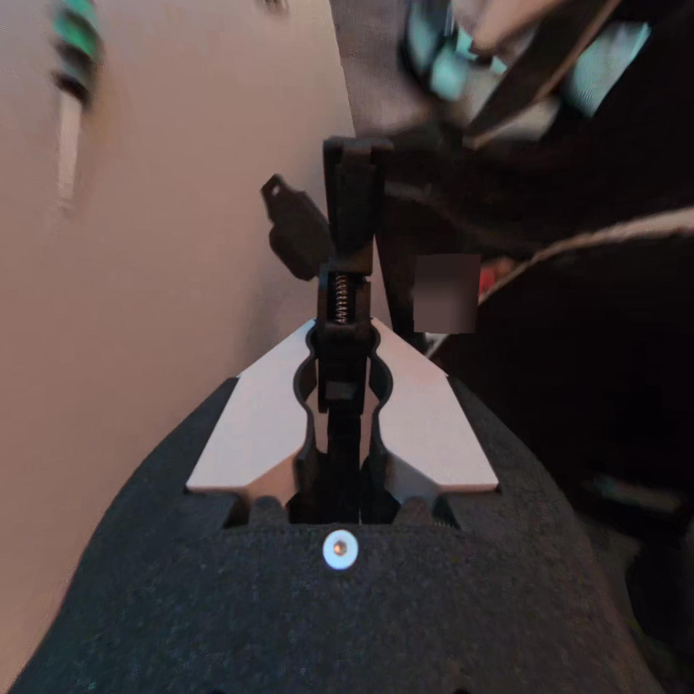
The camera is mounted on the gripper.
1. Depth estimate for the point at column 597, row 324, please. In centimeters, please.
24.5 centimeters.
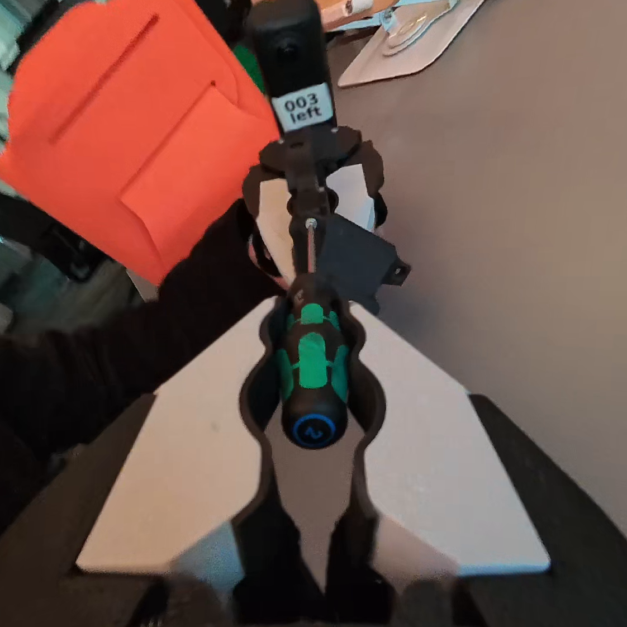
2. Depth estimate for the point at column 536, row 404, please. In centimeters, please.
24.7 centimeters.
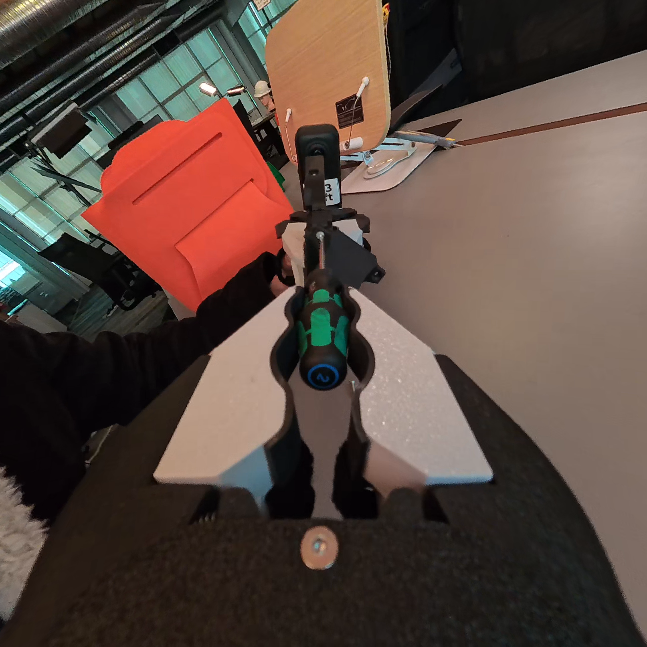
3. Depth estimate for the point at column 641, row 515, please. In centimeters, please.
16.4 centimeters.
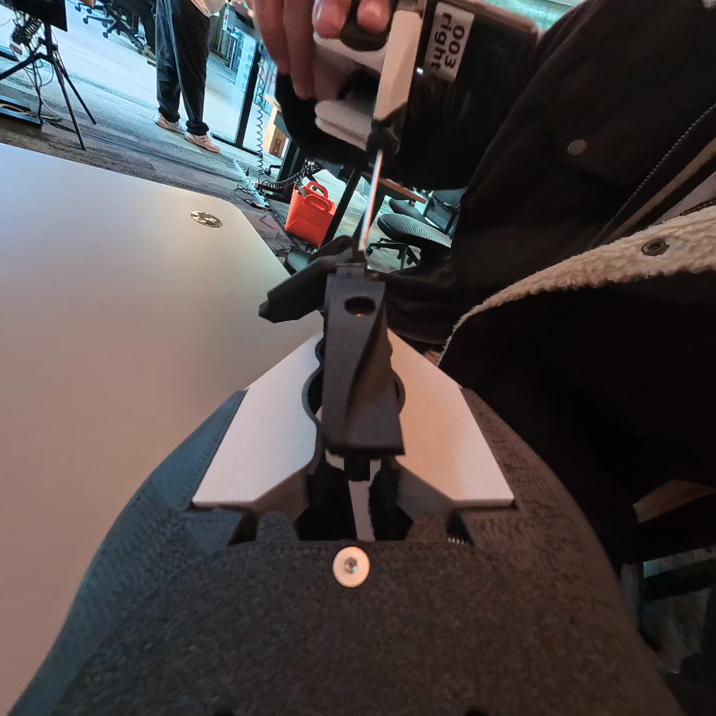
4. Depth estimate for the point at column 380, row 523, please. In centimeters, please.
19.0 centimeters.
